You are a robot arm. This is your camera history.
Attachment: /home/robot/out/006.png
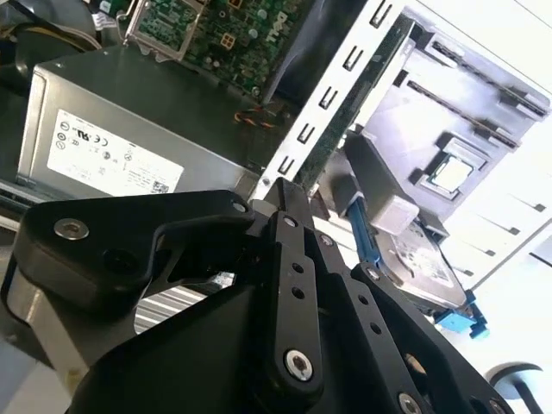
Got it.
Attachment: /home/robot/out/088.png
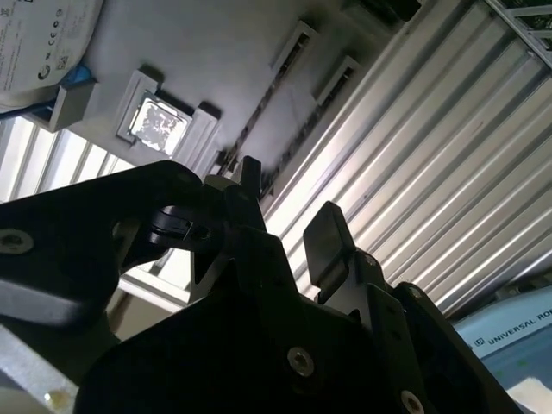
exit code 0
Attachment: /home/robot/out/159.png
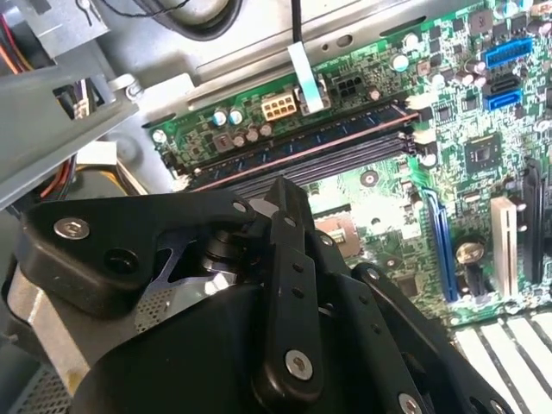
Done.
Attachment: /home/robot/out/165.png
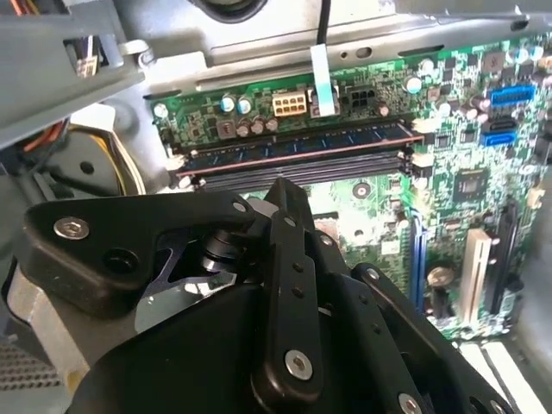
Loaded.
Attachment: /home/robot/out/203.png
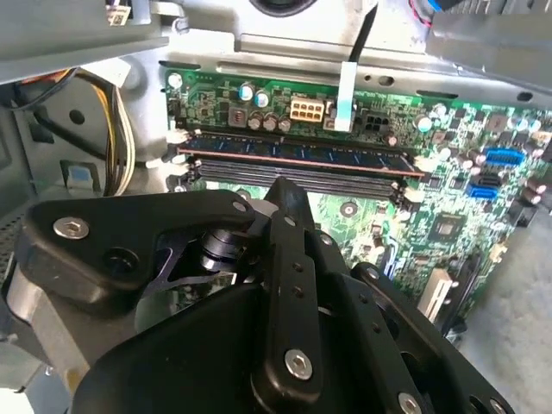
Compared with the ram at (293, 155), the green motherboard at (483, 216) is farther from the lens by 4.7 centimeters.
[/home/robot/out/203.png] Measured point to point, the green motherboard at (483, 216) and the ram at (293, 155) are 14.7 centimeters apart.
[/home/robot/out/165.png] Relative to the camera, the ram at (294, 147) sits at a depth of 19.1 centimeters.
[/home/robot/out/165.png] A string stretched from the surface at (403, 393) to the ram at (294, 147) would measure 14.4 centimeters.
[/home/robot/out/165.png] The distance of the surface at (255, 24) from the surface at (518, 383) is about 32.4 centimeters.
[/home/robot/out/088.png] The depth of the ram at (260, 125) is 25.6 centimeters.
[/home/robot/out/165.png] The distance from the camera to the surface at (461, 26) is 18.8 centimeters.
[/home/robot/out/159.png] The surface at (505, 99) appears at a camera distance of 19.0 centimeters.
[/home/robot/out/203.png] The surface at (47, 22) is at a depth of 10.1 centimeters.
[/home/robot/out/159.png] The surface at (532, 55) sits 18.5 centimeters from the camera.
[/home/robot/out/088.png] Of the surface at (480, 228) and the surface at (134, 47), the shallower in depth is the surface at (134, 47).
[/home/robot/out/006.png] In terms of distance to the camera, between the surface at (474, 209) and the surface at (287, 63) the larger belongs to the surface at (474, 209).
